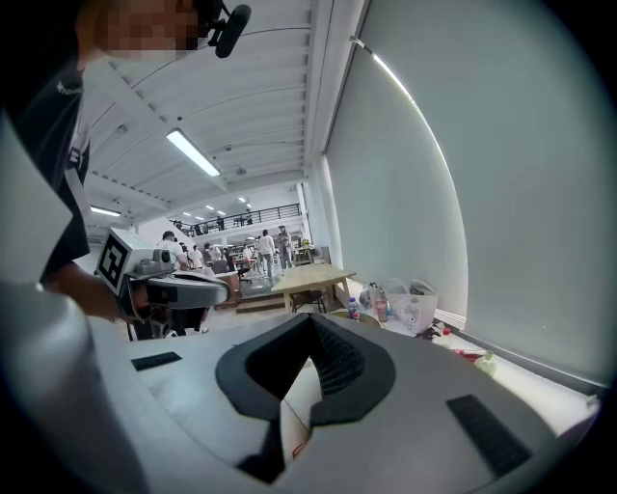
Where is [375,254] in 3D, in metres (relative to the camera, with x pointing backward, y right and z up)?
(-1.361, 0.644, -0.114)

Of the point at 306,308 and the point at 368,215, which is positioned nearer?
the point at 368,215

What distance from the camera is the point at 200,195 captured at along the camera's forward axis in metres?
3.073

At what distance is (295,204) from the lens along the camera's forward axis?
426.3 cm

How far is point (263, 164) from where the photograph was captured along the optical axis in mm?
2768

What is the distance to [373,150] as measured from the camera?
1013mm

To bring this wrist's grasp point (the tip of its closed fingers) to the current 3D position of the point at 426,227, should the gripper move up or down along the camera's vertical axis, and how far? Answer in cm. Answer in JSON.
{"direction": "up", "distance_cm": 14.2}

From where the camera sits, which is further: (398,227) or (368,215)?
(368,215)

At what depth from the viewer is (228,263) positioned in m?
3.719

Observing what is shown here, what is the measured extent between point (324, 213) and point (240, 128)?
5.973 ft

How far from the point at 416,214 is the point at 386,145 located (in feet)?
1.760

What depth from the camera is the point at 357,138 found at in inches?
46.74

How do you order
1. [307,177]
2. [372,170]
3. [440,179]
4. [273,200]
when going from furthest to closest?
[273,200]
[307,177]
[372,170]
[440,179]

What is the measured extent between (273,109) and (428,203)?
2092 millimetres

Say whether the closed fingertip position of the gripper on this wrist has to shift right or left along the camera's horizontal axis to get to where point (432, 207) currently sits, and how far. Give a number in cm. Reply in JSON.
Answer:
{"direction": "right", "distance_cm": 66.8}

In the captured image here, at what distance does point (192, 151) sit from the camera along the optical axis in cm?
144.3

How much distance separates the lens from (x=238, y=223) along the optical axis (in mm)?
4196

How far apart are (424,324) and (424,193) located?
78.7cm

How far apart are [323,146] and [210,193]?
286.8 centimetres

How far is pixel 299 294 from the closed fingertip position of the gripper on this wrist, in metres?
1.802

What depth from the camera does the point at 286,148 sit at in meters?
2.412

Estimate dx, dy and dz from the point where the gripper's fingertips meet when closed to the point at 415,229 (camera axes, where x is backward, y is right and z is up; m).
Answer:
(-0.699, 0.678, 0.138)

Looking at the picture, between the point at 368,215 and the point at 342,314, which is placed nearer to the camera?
the point at 342,314

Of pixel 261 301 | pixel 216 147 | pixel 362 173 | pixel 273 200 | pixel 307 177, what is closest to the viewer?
pixel 362 173

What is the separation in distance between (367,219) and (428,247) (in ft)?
2.377

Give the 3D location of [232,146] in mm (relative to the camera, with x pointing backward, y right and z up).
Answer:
(-1987, -1264, 1583)

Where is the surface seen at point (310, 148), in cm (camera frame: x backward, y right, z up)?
(-224.0, 1.8, 160.8)
